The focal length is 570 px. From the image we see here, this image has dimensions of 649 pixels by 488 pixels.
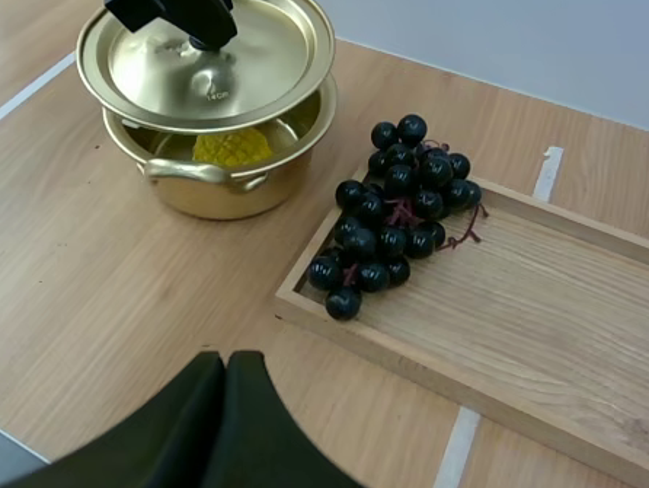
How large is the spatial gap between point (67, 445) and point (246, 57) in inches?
10.16

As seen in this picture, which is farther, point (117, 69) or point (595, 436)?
point (117, 69)

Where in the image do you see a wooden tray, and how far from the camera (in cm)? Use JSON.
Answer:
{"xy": [579, 334], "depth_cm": 36.1}

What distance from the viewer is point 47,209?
16.31 inches

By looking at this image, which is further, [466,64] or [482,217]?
[466,64]

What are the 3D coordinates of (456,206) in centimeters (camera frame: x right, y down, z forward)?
(8.8, -2.6, 38.4)

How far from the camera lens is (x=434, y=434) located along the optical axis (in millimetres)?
327

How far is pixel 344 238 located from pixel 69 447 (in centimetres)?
19.9

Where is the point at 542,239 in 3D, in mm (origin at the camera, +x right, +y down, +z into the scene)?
(153, -3, 404)

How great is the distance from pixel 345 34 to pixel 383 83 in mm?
78

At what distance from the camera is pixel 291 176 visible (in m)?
0.401

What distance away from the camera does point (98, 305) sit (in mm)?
368

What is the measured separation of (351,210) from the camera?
0.381 metres

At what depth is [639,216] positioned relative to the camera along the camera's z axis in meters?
0.433

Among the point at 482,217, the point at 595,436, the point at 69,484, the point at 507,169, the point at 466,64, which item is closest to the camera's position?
the point at 69,484

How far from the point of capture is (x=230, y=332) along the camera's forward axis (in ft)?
1.182

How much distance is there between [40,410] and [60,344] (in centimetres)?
4.2

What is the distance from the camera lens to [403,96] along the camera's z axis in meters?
0.509
